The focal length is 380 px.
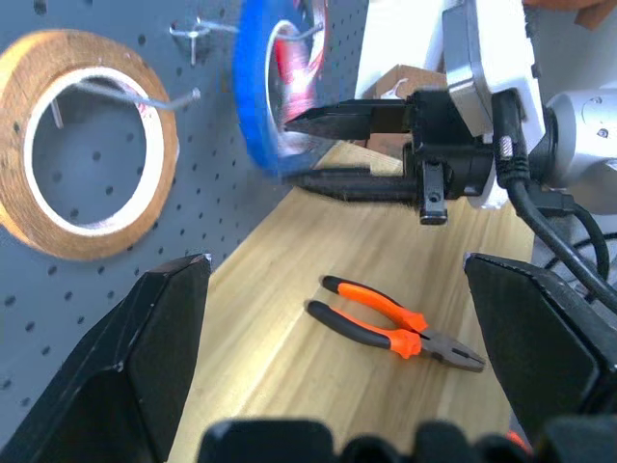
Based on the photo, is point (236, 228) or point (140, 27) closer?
point (140, 27)

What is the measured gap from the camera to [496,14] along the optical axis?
13.8 centimetres

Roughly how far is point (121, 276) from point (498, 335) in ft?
0.791

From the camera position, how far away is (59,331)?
0.750ft

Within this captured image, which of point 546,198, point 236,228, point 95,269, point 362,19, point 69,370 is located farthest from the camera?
point 362,19

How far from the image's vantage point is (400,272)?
0.395 m

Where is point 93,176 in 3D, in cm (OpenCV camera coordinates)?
(-11.9, -3.2, 20.9)

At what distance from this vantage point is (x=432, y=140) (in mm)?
197

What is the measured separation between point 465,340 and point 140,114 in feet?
1.036

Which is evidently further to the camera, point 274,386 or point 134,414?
point 274,386

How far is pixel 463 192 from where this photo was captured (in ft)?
0.675

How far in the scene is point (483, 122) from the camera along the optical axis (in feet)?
0.542

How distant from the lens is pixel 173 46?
22.7cm

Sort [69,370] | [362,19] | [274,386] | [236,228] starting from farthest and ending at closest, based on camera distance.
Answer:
[362,19] > [236,228] > [274,386] > [69,370]

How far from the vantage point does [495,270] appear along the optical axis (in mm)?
92

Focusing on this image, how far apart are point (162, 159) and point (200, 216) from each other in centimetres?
9.3

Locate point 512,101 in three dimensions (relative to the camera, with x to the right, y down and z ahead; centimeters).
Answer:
(7.8, -5.0, 14.2)

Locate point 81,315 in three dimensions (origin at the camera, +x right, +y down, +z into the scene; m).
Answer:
(-0.143, 0.052, 0.239)

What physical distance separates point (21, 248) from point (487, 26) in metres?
0.233

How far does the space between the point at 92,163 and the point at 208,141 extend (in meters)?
0.099

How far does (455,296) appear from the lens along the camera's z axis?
1.235 feet

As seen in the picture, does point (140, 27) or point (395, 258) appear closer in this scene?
point (140, 27)

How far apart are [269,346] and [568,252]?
0.808 feet
